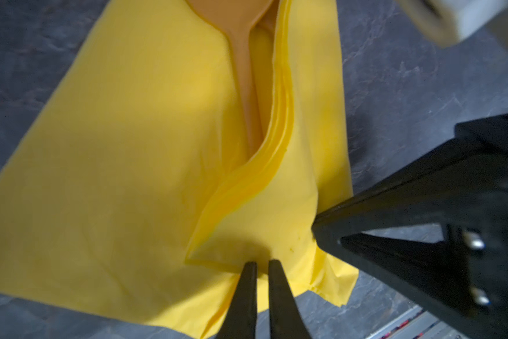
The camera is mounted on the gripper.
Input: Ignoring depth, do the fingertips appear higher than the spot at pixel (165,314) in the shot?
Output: Yes.
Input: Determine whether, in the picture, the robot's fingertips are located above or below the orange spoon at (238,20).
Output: In the picture, the robot's fingertips are below the orange spoon at (238,20).
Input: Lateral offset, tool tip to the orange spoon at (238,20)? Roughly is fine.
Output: To line the gripper up with the orange spoon at (238,20), it needs to move 7 mm to the left.
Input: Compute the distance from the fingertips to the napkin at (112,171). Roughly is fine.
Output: The napkin at (112,171) is located 77 mm from the end effector's fingertips.
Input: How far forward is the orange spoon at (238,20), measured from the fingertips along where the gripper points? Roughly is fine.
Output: Along where the gripper points, the separation between its tips and the orange spoon at (238,20) is 37 mm.
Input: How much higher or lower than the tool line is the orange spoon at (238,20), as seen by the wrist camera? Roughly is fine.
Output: According to the wrist camera, the orange spoon at (238,20) sits relative to the claw's center line at 100 mm up.
